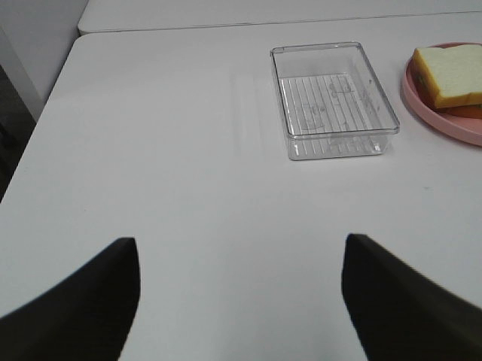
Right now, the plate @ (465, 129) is 445 mm from the gripper tips.
